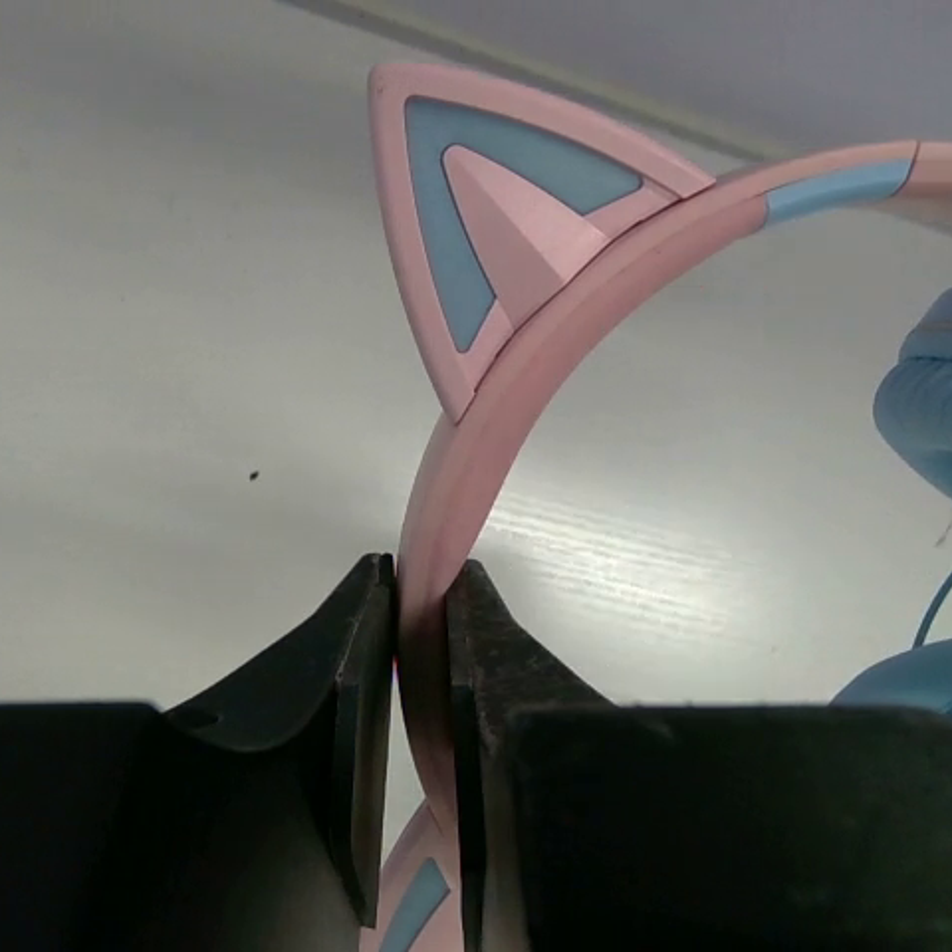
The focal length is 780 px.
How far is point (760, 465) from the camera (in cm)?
41.3
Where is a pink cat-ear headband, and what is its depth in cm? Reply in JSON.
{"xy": [540, 219], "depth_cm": 11.9}
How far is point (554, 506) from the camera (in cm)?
38.7
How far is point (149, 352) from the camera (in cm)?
36.2
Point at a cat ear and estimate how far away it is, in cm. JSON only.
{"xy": [510, 183], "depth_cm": 11.8}
